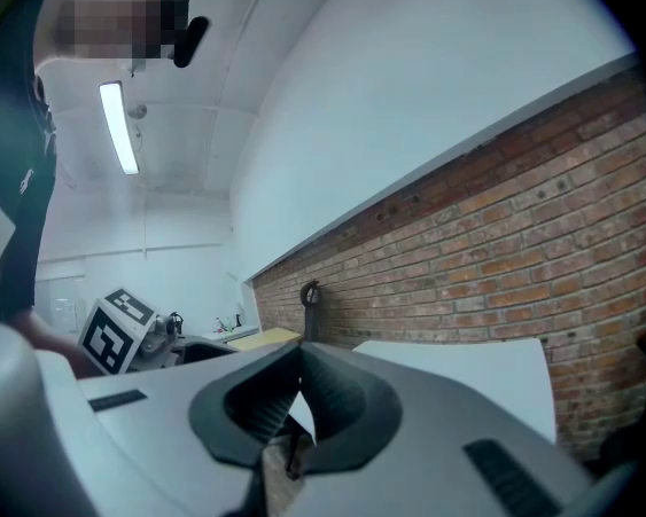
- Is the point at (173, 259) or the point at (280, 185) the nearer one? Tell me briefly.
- The nearer one is the point at (280, 185).
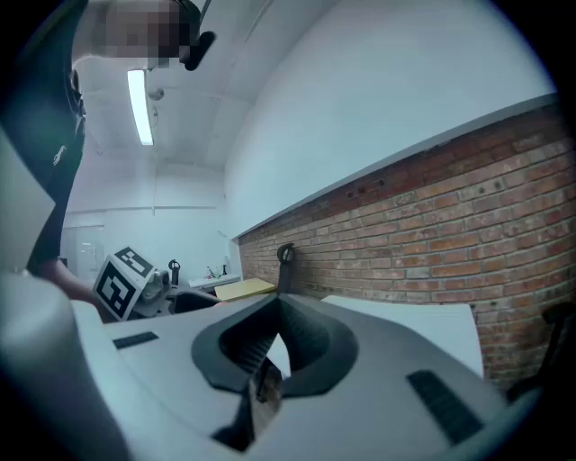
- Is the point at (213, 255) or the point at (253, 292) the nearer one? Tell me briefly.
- The nearer one is the point at (253, 292).
